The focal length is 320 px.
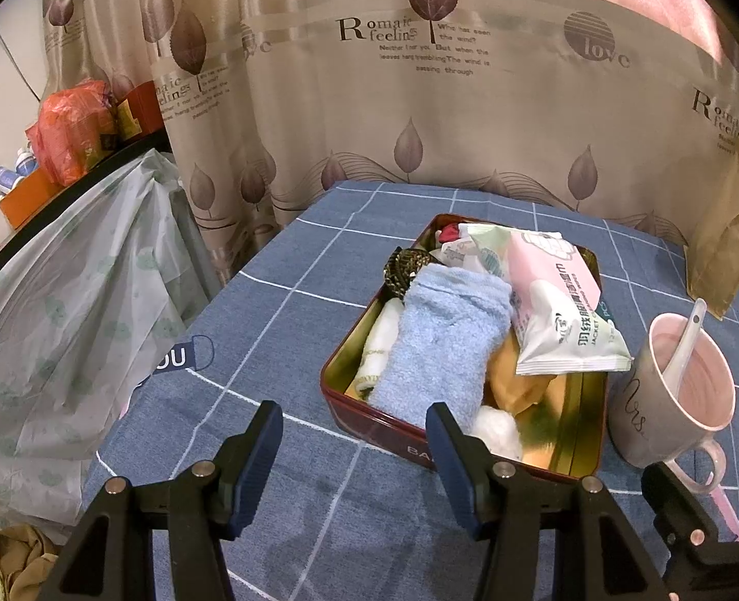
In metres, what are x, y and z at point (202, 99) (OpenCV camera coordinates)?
(-0.281, -0.355, 0.408)

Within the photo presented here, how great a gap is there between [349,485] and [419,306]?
0.404 ft

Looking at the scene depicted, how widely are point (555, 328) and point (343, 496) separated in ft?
0.526

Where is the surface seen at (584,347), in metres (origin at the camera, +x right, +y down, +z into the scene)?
(0.126, 0.025, 0.152)

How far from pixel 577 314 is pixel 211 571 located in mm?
192

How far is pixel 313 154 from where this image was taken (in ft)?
1.716

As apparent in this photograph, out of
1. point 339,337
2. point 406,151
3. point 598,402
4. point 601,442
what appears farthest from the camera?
point 406,151

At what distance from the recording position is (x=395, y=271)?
237 millimetres

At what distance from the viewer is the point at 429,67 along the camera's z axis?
349 mm

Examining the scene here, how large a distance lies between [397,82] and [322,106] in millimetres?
137

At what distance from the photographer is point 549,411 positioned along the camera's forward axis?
0.638 feet

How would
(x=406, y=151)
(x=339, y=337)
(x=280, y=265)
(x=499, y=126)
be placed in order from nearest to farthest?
(x=339, y=337) < (x=280, y=265) < (x=499, y=126) < (x=406, y=151)

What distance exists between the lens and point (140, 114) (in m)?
0.474

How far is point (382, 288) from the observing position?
0.236m

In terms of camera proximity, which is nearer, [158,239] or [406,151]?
[406,151]

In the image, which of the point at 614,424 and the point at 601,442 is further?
the point at 614,424

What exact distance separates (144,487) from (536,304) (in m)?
0.197

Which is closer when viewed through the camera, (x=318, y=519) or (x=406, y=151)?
(x=318, y=519)

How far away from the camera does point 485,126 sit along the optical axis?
0.388 m

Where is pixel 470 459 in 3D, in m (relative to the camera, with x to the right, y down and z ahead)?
(0.029, 0.044, 0.077)

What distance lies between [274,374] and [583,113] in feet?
1.695

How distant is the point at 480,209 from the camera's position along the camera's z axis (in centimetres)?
41.8

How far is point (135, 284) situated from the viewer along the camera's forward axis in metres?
0.519
